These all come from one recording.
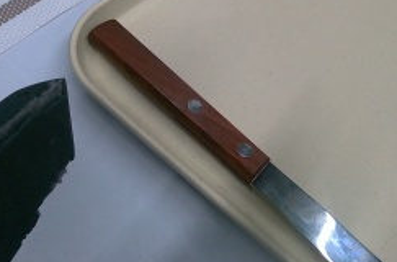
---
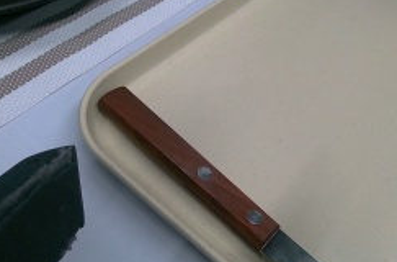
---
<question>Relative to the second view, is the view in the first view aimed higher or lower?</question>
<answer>lower</answer>
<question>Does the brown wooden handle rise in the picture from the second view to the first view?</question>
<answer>yes</answer>
